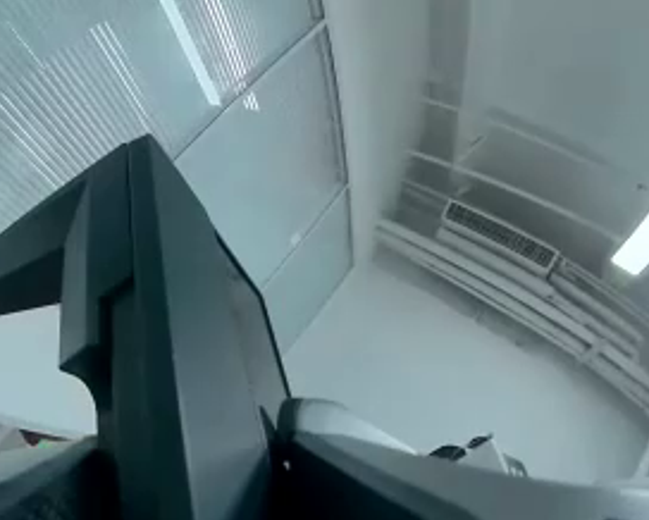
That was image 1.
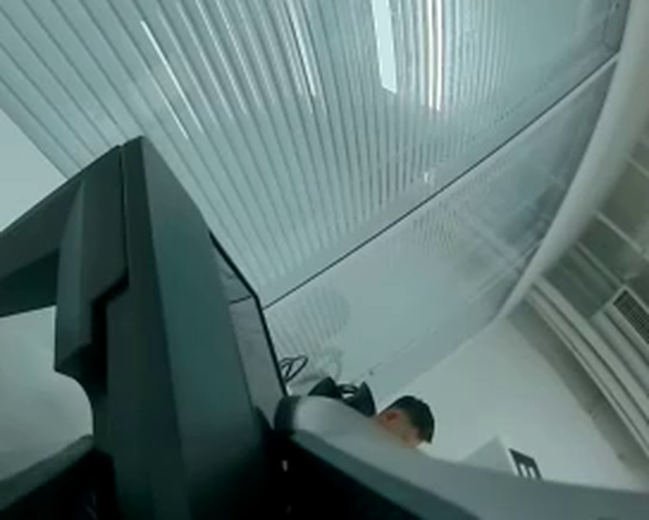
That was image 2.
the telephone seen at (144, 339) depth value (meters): 0.08
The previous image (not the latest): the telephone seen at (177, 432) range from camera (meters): 0.06
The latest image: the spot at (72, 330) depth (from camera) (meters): 0.09
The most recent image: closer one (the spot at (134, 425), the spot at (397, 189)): spot at (134, 425)
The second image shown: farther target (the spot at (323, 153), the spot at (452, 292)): spot at (452, 292)
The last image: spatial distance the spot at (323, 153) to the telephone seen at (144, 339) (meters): 0.53
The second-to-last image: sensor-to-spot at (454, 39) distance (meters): 2.28
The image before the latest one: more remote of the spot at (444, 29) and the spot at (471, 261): spot at (471, 261)
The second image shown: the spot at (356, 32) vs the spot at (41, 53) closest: spot at (41, 53)
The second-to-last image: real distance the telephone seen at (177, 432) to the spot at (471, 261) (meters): 2.98
